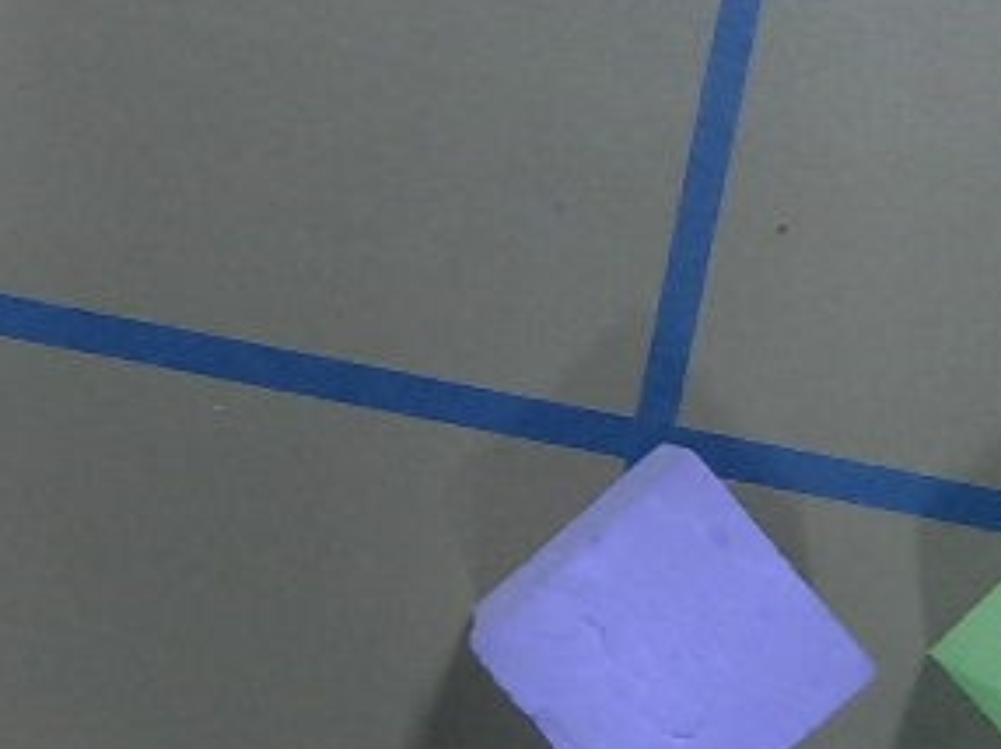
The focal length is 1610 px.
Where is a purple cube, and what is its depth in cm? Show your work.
Location: (659, 638)
Edge pixels: (555, 741), (779, 551)
Size in the image = √((779 − 555)² + (741 − 551)²) = 294 px
True size ≈ 5.9 cm
Depth = focal length × true size ÷ size in the image = 1610 × 5.9 ÷ 294 = 32.3 cm
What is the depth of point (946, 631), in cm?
38.5
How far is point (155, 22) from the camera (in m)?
0.397
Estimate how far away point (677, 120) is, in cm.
39.6
